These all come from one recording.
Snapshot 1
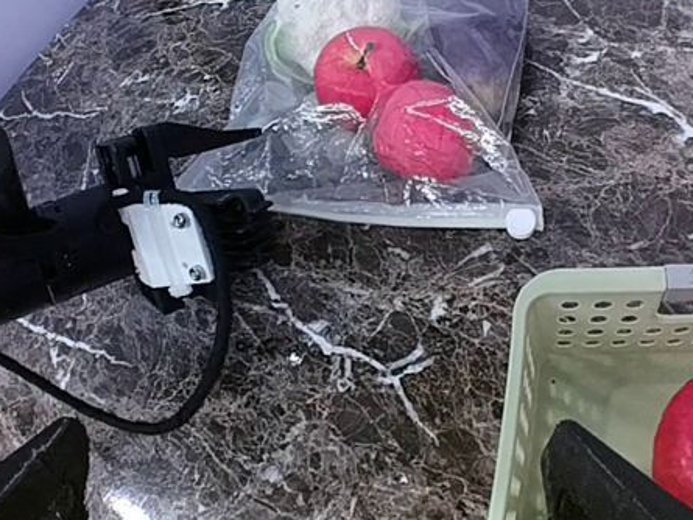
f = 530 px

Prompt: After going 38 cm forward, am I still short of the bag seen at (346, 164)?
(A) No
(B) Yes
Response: (A) No

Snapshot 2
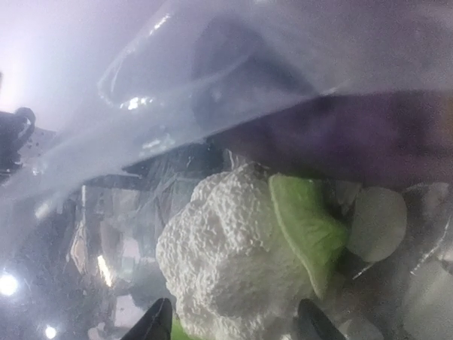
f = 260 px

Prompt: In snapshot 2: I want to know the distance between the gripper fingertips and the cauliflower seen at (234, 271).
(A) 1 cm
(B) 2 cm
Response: (B) 2 cm

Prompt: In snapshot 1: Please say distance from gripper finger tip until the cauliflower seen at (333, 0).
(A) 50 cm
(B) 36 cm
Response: (B) 36 cm

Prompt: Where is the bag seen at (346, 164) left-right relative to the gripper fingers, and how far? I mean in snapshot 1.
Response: right 2 cm

